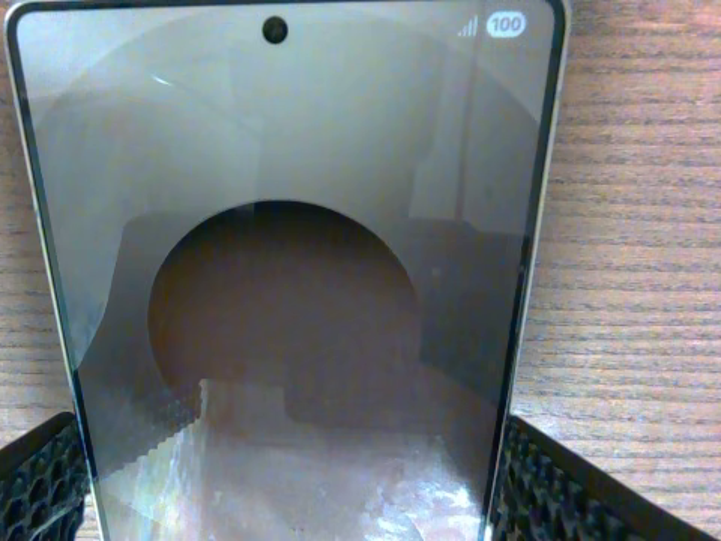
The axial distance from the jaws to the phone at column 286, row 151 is 0.9 cm.
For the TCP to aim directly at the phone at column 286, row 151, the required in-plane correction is 0.0 cm to the left and 5.5 cm up.
